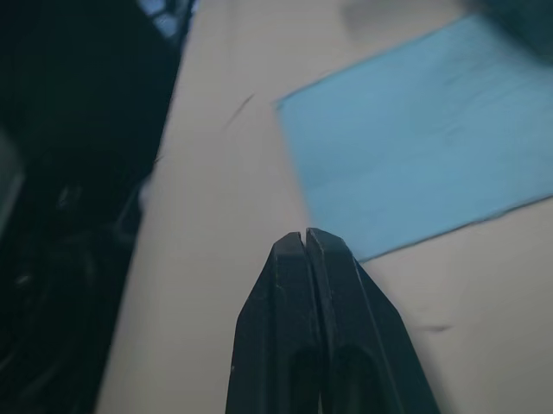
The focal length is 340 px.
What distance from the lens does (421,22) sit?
0.134 m

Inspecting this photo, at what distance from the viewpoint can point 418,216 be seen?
95 mm

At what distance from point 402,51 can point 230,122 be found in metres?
0.077

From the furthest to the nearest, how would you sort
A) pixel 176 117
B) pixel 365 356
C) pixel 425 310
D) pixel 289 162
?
pixel 176 117 → pixel 289 162 → pixel 425 310 → pixel 365 356

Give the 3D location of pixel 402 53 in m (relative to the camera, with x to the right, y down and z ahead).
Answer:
(0.048, -0.058, 0.129)

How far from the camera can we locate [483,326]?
3.11 inches

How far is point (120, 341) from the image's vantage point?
0.393 ft

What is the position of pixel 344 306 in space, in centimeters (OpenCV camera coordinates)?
(1.3, 1.9, 6.3)

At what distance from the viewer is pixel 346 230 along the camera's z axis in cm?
10.1

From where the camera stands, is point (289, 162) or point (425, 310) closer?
point (425, 310)

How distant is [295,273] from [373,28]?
0.123 metres

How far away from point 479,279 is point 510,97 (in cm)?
5.8

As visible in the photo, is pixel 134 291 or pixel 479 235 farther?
pixel 134 291

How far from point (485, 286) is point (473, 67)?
7.4 cm

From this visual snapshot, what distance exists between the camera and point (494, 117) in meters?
0.101

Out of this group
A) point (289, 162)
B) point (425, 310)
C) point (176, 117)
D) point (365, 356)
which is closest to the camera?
point (365, 356)

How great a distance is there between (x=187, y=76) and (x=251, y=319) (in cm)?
15.9

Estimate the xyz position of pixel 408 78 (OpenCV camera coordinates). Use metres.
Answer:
(0.047, -0.045, 0.121)

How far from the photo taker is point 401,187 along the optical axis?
0.101m

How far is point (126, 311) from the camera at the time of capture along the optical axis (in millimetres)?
126

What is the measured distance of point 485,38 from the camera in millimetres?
116

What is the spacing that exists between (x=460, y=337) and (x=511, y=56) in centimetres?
9.1
